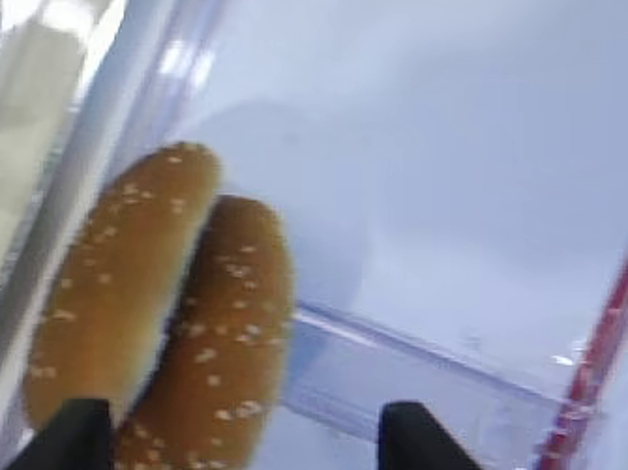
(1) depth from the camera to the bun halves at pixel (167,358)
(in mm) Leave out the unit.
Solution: 221
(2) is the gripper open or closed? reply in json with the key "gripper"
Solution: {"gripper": "open"}
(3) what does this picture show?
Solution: two long golden-brown buns with sesame seeds on top lie side by side on a pale surface with clear plastic edges, with dark gripper tips at the bottom and a red strip on the right.
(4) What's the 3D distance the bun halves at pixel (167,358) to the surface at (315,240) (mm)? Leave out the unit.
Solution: 93
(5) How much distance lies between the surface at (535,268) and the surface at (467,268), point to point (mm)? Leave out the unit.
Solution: 23
